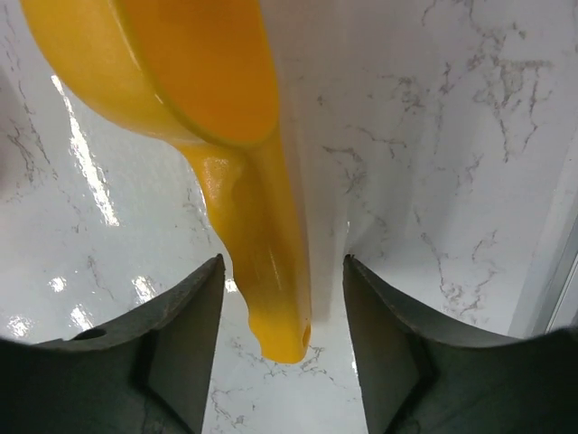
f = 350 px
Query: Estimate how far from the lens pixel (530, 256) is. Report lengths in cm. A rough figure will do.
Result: 14 centimetres
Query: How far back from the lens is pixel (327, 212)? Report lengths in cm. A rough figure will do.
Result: 14 centimetres
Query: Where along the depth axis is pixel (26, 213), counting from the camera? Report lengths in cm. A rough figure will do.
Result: 17 centimetres
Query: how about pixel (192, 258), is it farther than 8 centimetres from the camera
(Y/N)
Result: Y
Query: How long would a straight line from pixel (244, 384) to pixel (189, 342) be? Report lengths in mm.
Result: 139 millimetres
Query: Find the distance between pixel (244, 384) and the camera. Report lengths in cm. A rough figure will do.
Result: 22 centimetres
